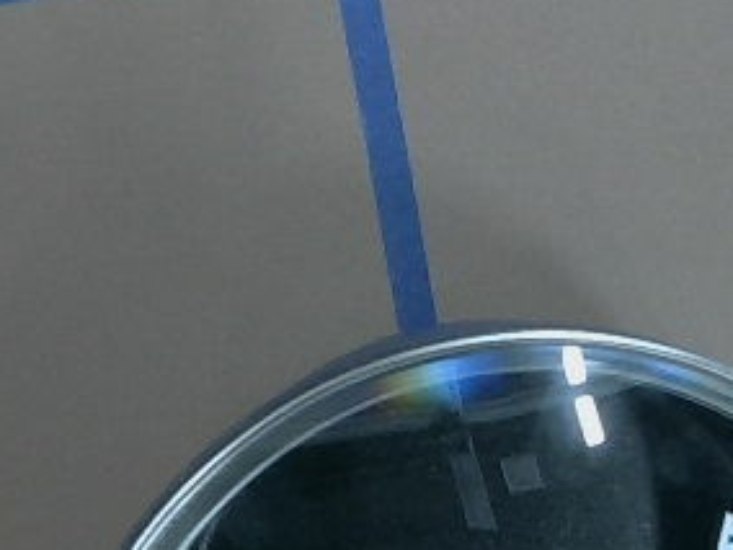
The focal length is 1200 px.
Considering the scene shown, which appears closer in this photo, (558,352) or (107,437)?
(558,352)

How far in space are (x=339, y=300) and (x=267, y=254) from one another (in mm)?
21

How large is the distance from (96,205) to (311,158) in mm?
53

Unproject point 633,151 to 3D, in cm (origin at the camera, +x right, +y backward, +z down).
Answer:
(6.8, -29.9, -3.2)

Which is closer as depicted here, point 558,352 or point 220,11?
point 558,352

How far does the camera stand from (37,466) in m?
0.30

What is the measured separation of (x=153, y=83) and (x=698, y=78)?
0.14m

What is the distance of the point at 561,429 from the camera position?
230 mm

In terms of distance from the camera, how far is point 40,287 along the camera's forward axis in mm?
302

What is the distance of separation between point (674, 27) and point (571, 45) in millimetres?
27

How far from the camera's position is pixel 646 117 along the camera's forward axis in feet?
0.98

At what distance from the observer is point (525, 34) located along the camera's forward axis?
298mm

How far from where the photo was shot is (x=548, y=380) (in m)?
0.23

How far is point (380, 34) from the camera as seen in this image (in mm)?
299

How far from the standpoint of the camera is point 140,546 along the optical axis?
21.7 centimetres

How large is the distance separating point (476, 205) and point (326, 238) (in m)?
0.04

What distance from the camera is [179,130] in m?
0.30

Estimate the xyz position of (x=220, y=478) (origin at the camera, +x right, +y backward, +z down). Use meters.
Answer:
(-0.026, -0.218, 0.036)

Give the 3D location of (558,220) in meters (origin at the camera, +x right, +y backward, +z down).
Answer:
(0.049, -0.300, -0.014)

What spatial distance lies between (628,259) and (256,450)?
12.4 cm
